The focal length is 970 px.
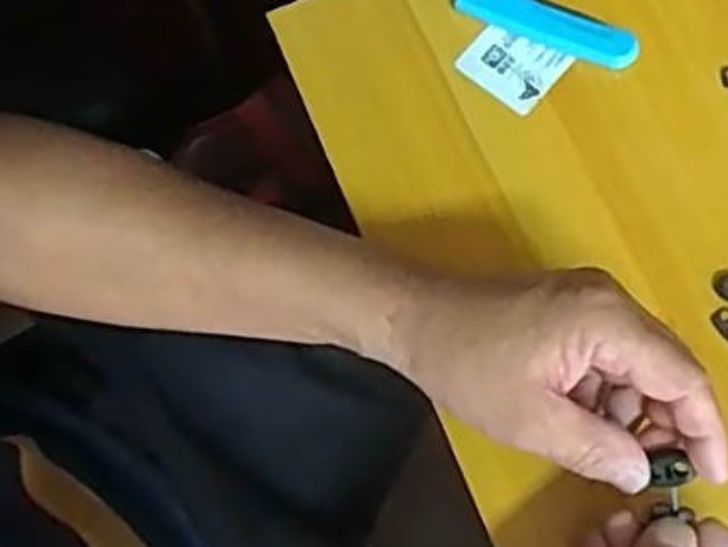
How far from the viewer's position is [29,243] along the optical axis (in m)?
0.406

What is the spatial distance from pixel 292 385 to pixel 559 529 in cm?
18.4

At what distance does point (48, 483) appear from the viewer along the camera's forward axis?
0.431 m

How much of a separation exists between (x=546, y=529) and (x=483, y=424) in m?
0.103

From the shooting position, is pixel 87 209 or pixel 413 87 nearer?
pixel 87 209

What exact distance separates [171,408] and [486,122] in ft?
0.741

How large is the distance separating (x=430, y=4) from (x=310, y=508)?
28.6 cm

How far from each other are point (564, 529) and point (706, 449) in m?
0.100

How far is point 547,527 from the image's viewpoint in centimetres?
44.5

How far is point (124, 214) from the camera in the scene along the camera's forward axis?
406 millimetres

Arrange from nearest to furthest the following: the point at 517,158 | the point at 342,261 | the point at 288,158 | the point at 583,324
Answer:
the point at 583,324 → the point at 342,261 → the point at 517,158 → the point at 288,158

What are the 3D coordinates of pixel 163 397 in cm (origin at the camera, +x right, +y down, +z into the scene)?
(-10.6, 6.5, 52.8)

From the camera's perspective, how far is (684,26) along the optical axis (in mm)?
506

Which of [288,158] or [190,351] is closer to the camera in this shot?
[190,351]

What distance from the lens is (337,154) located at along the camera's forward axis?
1.604 ft

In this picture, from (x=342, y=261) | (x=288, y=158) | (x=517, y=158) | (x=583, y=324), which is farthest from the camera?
(x=288, y=158)

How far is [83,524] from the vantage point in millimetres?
421

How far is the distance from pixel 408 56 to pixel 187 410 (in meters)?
0.223

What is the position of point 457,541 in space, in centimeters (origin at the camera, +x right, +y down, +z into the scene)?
(9.8, 27.6, 101.2)

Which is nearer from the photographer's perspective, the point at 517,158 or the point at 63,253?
the point at 63,253

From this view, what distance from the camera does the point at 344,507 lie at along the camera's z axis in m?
0.558

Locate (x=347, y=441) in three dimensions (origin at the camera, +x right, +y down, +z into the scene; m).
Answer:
(-0.009, 0.097, 0.568)

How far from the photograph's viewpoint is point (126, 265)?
0.404 meters
